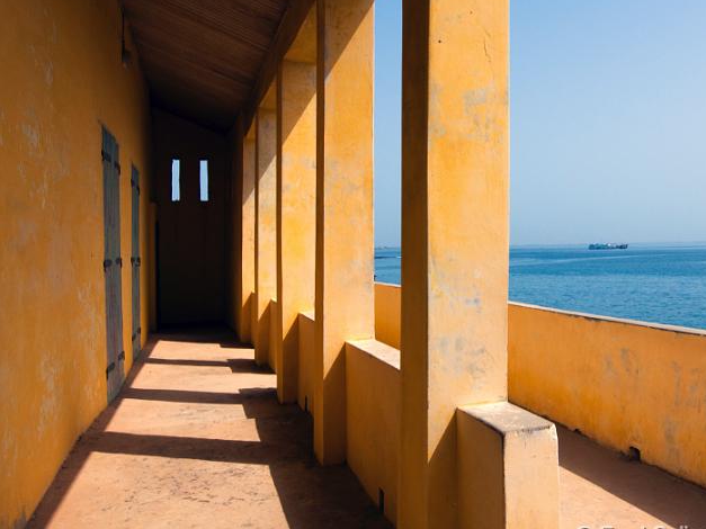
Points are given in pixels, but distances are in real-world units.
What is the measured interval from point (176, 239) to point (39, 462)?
9.22m

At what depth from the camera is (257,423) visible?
541 cm

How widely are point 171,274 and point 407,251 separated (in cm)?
1066

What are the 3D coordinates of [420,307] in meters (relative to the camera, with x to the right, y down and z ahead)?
(0.28, 0.18, 2.51)

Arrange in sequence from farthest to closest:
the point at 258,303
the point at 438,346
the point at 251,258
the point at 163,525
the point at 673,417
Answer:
the point at 251,258 → the point at 258,303 → the point at 673,417 → the point at 163,525 → the point at 438,346

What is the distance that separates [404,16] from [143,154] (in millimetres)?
8338

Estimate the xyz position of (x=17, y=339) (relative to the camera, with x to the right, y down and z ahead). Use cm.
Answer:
(-180, 40, 326)

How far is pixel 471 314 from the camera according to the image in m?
2.49

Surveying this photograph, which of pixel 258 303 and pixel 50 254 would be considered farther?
pixel 258 303

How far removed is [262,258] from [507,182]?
5.99 metres

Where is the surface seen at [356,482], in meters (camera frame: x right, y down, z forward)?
(0.02, 1.44, 3.99)

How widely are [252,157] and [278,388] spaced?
4571 millimetres

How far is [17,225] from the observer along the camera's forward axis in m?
3.26

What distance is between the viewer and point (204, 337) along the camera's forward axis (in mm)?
10849

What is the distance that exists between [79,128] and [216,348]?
5.31m

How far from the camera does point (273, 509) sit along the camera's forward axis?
3.57 m

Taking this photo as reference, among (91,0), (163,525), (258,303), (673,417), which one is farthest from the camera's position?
(258,303)

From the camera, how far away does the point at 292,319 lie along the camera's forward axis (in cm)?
616

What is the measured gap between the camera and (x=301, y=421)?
5.46 m

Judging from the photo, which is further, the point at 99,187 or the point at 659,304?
the point at 659,304

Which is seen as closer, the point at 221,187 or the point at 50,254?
the point at 50,254

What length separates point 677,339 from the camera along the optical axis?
4.02 metres

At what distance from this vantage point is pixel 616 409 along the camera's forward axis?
4.52 m
